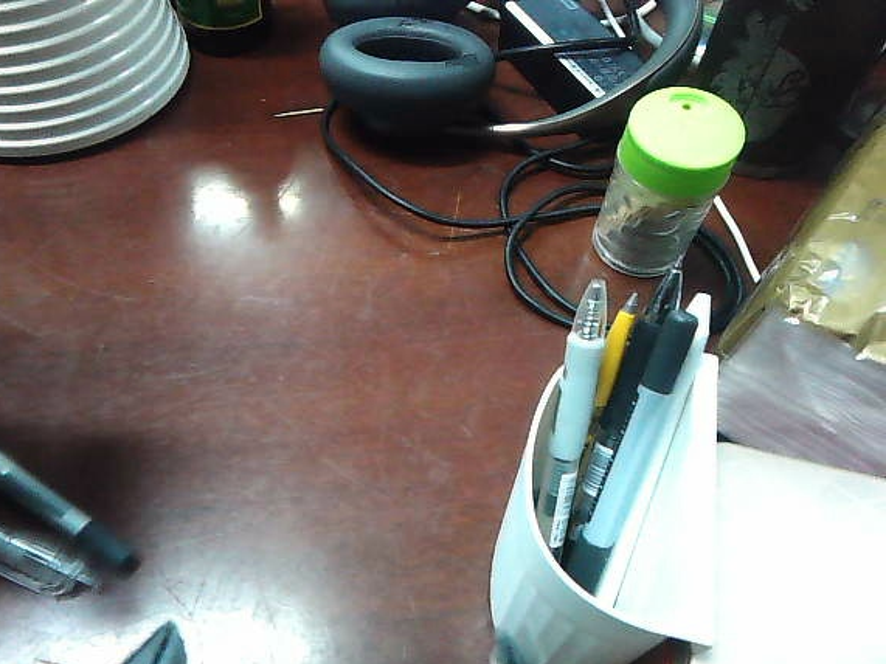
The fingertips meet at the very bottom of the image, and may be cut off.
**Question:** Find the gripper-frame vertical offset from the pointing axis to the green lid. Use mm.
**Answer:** 7 mm up

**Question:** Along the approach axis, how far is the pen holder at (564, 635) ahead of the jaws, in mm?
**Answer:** Approx. 77 mm

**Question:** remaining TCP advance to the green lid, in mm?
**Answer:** Approx. 259 mm

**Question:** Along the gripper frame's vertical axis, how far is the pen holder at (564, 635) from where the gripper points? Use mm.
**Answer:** 96 mm down

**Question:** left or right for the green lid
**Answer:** Right

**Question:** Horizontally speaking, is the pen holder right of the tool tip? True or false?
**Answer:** True

